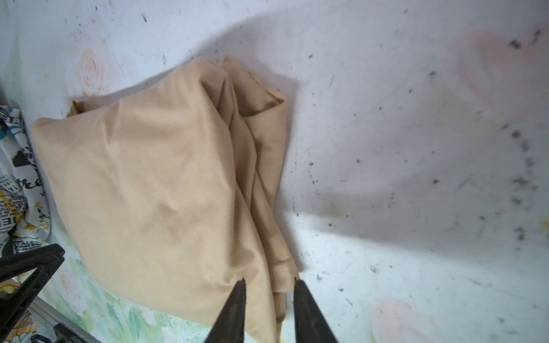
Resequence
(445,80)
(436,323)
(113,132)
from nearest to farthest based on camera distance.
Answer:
1. (445,80)
2. (436,323)
3. (113,132)

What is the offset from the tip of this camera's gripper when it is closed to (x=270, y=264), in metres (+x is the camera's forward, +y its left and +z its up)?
(0.033, -0.002, -0.001)

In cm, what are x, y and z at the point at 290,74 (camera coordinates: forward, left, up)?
(10.6, -1.2, 5.5)

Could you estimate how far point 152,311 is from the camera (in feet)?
0.77

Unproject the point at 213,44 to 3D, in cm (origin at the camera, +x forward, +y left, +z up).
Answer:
(12.1, 3.5, 8.0)

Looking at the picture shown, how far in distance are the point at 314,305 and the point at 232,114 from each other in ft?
0.31

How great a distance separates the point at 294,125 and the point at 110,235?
0.554 feet

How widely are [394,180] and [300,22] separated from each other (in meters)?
0.09

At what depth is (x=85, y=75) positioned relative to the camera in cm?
18.2

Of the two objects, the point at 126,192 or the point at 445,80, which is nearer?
the point at 445,80

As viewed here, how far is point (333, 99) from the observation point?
0.328 feet

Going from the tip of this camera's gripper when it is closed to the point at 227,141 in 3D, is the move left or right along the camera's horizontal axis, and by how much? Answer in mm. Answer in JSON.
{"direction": "left", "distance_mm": 21}

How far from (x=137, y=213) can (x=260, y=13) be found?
0.468 ft

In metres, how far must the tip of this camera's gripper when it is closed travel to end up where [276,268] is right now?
0.03

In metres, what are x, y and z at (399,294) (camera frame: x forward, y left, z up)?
(0.108, -0.074, -0.060)

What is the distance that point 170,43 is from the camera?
134 mm

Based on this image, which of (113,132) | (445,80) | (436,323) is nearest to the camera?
(445,80)

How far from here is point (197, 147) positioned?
105mm

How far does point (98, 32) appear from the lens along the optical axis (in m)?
0.16

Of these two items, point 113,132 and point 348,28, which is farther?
point 113,132

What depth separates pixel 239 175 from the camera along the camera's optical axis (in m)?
0.11

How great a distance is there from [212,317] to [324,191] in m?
0.12

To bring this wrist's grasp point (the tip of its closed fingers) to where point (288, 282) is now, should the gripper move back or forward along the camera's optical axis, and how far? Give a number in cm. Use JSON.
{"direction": "forward", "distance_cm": 3.4}

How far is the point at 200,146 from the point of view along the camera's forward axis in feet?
0.34

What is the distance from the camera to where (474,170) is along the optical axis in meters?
0.08
